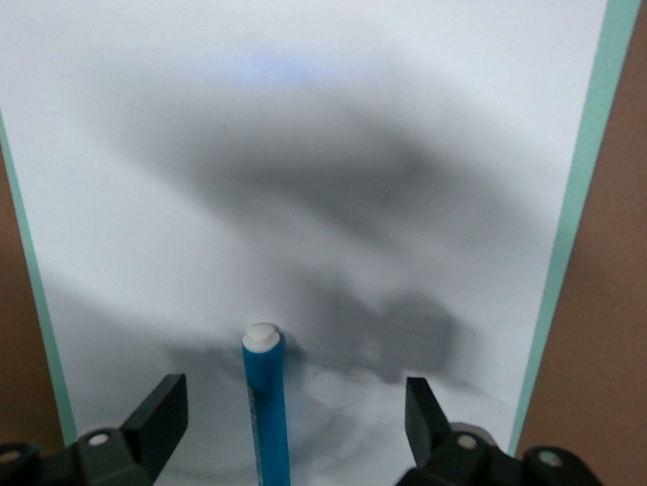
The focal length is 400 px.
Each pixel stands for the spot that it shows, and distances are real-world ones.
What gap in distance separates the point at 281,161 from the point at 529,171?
0.296 ft

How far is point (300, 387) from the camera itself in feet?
0.582

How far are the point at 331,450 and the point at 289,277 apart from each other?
0.091 m

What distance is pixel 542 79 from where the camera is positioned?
0.431ft

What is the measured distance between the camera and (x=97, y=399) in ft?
0.622

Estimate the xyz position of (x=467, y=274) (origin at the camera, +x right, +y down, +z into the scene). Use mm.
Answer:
(57, 12, 155)

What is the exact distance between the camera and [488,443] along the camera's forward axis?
0.344 feet

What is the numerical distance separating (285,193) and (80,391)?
0.143m

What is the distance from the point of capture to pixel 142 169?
152 millimetres

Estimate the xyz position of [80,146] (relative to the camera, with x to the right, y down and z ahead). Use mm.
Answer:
(-93, -37, 151)

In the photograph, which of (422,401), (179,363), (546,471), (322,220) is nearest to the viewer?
(546,471)

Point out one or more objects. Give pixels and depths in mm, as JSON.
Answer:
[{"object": "blue marker", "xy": [268, 406], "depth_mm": 164}]

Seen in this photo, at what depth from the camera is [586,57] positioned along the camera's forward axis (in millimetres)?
128

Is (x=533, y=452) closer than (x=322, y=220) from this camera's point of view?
Yes

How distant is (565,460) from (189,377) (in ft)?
0.487

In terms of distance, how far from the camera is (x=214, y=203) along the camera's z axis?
15.4 centimetres

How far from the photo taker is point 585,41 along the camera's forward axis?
0.127 metres

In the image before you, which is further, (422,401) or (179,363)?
(179,363)
